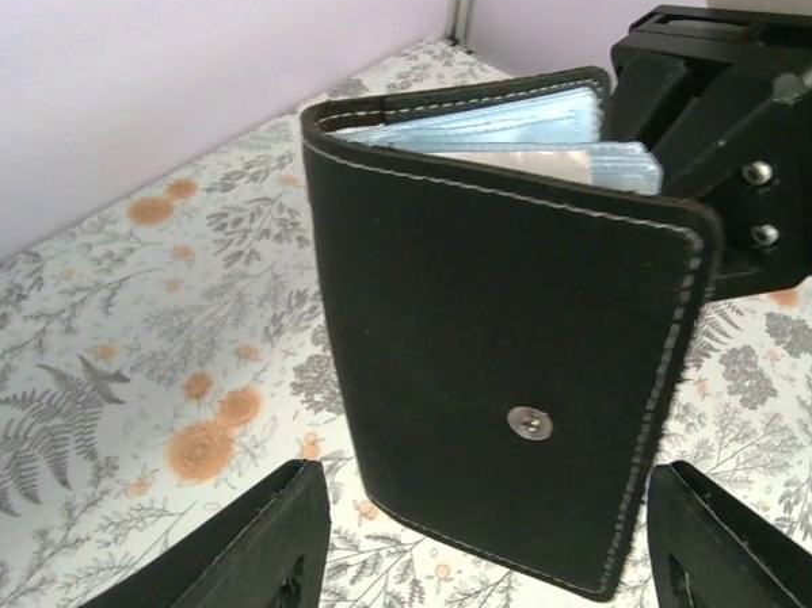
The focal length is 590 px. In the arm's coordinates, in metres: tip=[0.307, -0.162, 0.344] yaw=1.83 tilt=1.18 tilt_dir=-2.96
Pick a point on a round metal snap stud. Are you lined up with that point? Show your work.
Round metal snap stud: pixel (528, 423)
Where the gripper would land if it went straight down: below the picture
Error right in the picture ≈ 0.009 m
Error up in the picture ≈ 0.018 m
Picture right, in the arm's axes = (cos(yaw), sin(yaw)) = (cos(1.83), sin(1.83)) = (-0.256, 0.967)
Picture up, in the arm's axes = (-sin(yaw), cos(yaw)) = (-0.967, -0.256)
Move = error right × picture right + error up × picture up = 0.009 × (-0.256, 0.967) + 0.018 × (-0.967, -0.256) = (-0.020, 0.004) m
Target = tip + move = (0.307, -0.162) + (-0.020, 0.004) = (0.287, -0.158) m
Distance to move = √((-0.020)² + 0.004²) = 0.02040 m
Lined up (within 0.02 m)? 0.02040 ≥ 0.02, so no
